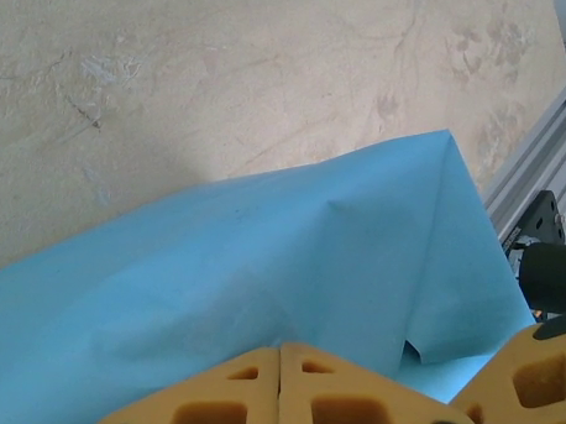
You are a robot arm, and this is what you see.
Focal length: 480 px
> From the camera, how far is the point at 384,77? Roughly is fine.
34 centimetres
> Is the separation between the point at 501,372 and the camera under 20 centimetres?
yes
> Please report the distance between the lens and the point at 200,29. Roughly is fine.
25 centimetres
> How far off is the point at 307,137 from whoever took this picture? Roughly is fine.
29 centimetres
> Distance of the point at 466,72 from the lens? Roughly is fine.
41 centimetres
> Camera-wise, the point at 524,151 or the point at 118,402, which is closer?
the point at 118,402
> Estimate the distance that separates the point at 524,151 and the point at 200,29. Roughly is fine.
37 centimetres
